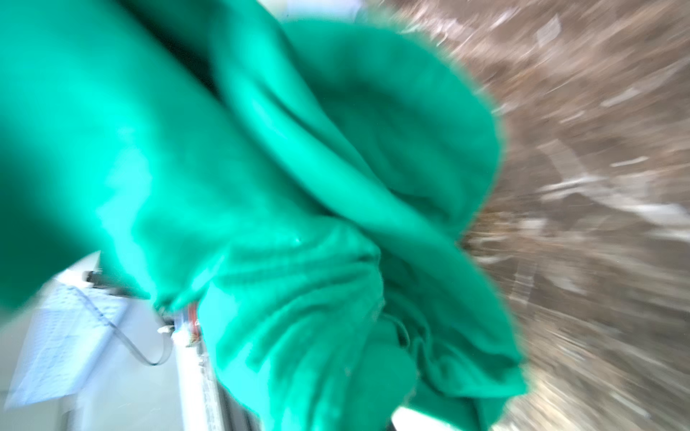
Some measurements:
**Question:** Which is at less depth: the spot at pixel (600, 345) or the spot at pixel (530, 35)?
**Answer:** The spot at pixel (600, 345)

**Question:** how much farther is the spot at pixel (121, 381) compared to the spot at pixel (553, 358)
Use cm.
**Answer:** 30 cm

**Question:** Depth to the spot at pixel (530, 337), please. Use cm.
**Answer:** 18 cm

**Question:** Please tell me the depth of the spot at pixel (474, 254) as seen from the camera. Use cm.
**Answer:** 22 cm

